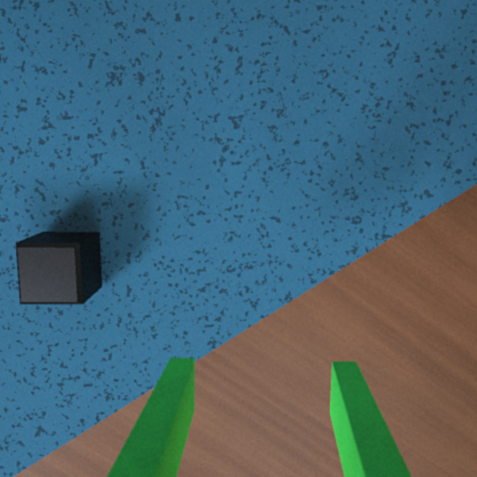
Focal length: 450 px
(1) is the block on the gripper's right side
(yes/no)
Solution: No.
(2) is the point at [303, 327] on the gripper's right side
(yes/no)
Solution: Yes.
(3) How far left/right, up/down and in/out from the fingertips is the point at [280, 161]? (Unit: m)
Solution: 0.005 right, then 0.050 up, then 0.049 forward
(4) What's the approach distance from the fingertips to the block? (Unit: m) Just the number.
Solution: 0.029
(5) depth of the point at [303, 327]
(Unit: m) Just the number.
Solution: 0.154
